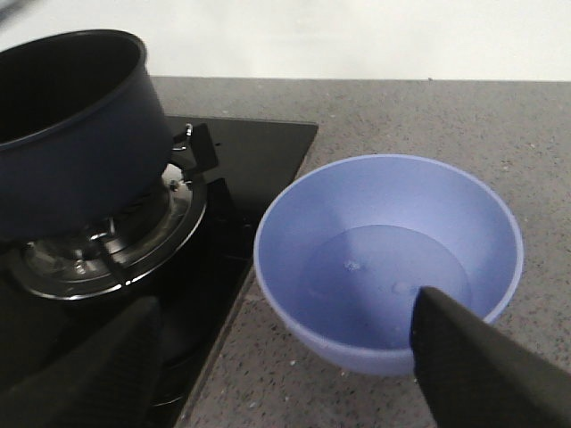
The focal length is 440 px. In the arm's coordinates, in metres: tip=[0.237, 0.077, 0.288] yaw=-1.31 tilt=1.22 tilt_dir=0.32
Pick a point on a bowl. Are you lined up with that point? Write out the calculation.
Bowl: at (369, 229)
Where the gripper would land, going straight down: below the image
Gap right in the image: about 0.039 m
Gap up in the image: about 0.167 m
Image right, in the arm's axes = (cos(yaw), sin(yaw)) = (cos(-1.31), sin(-1.31)) = (0.258, -0.966)
Image up, in the arm's axes = (-sin(yaw), cos(yaw)) = (0.966, 0.258)
Move = gap right * image right + gap up * image up = 0.039 * (0.258, -0.966) + 0.167 * (0.966, 0.258) = (0.171, 0.005) m
New position = tip + move = (0.237, 0.077) + (0.171, 0.005) = (0.408, 0.082) m
Length of the move = sqrt(0.171^2 + 0.005^2) = 0.171 m
Lined up (within 0.02 m)? 0.171 >= 0.02, so no
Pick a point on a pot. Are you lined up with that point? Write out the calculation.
Pot: at (86, 138)
Where the gripper would land, going straight down: below the image
Gap right in the image: about -0.128 m
Gap up in the image: about 0.167 m
Image right, in the arm's axes = (cos(yaw), sin(yaw)) = (cos(-1.31), sin(-1.31)) = (0.258, -0.966)
Image up, in the arm's axes = (-sin(yaw), cos(yaw)) = (0.966, 0.258)
Move = gap right * image right + gap up * image up = -0.128 * (0.258, -0.966) + 0.167 * (0.966, 0.258) = (0.128, 0.167) m
New position = tip + move = (0.237, 0.077) + (0.128, 0.167) = (0.365, 0.244) m
Length of the move = sqrt(0.128^2 + 0.167^2) = 0.210 m
Lined up (within 0.02 m)? 0.210 >= 0.02, so no
